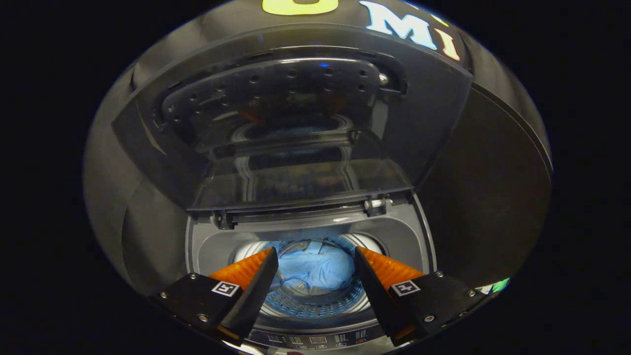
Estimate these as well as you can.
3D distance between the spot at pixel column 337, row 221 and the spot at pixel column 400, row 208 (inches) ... 4.1
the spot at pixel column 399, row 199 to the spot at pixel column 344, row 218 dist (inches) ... 3.9
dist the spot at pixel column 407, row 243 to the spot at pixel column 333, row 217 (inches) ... 5.0
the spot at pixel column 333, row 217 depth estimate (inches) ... 8.3
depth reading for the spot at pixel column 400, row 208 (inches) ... 8.9
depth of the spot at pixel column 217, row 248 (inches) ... 7.7
